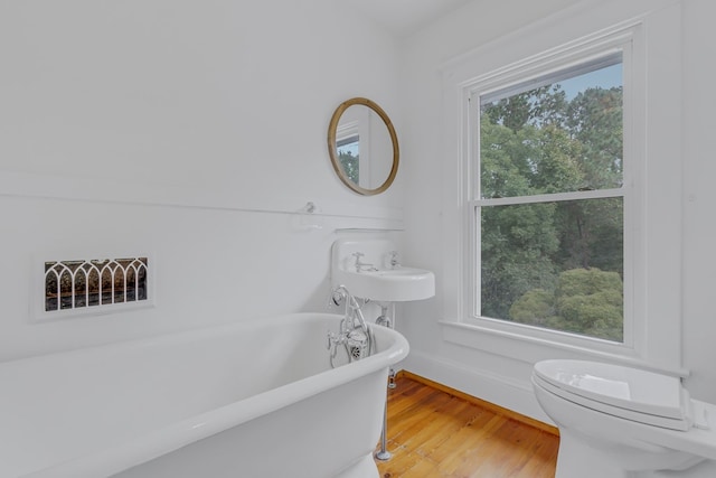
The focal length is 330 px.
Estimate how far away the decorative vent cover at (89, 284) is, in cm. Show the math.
Endpoints: (43, 286), (148, 282)
Real size ≈ 39.5 cm
Size in the image = √((148 − 43)² + (286 − 282)²) = 105 px
Depth = focal length × real size / size in the image = 330 × 39.5 / 105 = 124.1 cm
